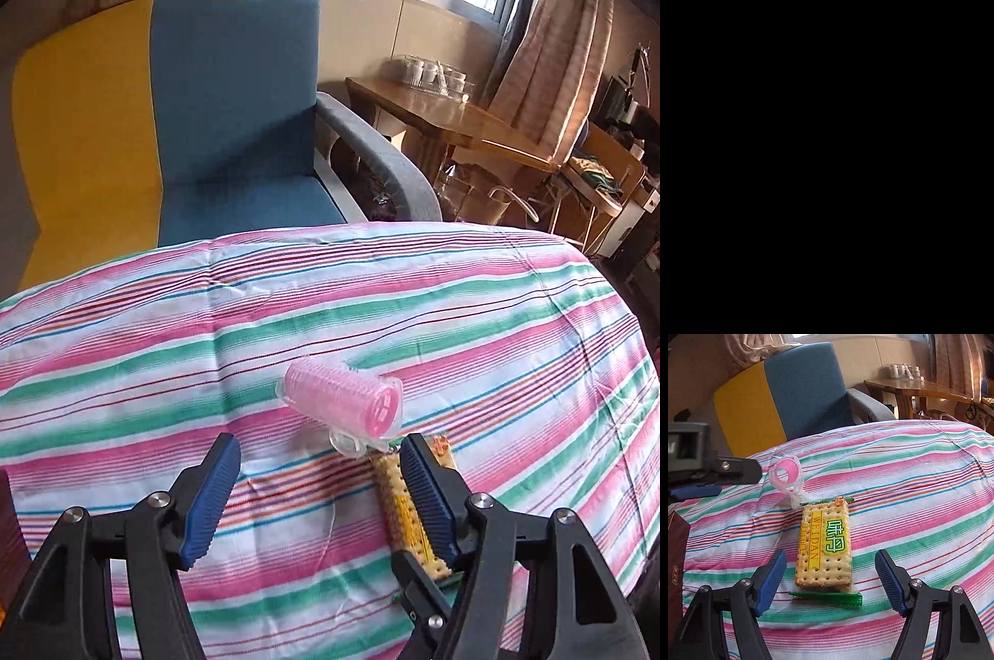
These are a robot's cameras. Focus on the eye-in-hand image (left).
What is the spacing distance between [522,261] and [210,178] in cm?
66.2

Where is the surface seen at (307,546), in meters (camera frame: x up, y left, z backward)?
(-0.122, 0.012, -0.146)

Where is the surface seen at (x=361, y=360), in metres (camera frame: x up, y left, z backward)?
(-0.022, -0.022, -0.216)

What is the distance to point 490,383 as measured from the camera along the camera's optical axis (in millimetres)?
223

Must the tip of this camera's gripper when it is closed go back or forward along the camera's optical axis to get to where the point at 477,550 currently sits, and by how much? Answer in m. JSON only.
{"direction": "back", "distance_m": 0.072}

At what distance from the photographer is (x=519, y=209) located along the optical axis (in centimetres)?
84.0

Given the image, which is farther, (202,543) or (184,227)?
(184,227)

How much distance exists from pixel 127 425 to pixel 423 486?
7.12 inches

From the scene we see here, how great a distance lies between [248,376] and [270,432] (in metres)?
0.041

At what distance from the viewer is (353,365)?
0.214m

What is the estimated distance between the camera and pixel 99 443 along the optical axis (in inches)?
6.08

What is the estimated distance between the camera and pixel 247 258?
0.254 m

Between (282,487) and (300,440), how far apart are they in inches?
1.24

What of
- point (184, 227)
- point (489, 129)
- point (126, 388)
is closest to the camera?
point (126, 388)

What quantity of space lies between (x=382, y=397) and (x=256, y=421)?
8.5cm

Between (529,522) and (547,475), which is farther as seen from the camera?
(547,475)

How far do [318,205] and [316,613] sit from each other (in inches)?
26.33

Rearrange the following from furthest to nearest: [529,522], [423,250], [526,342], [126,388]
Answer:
[423,250], [526,342], [126,388], [529,522]

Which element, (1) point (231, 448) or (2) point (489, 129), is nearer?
(1) point (231, 448)

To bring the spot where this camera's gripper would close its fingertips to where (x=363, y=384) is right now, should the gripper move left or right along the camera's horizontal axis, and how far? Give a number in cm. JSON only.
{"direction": "right", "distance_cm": 2.1}

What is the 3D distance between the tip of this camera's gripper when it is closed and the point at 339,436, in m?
0.060

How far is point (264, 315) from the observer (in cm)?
22.6

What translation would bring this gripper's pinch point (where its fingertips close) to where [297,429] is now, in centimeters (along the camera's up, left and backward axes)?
(-1.6, 1.6, -5.6)

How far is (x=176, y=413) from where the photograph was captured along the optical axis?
0.177 meters

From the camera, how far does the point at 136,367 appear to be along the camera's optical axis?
0.188 meters

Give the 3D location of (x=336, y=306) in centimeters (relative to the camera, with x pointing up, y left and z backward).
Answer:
(1.8, -0.5, -23.9)

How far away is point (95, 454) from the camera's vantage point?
150 millimetres
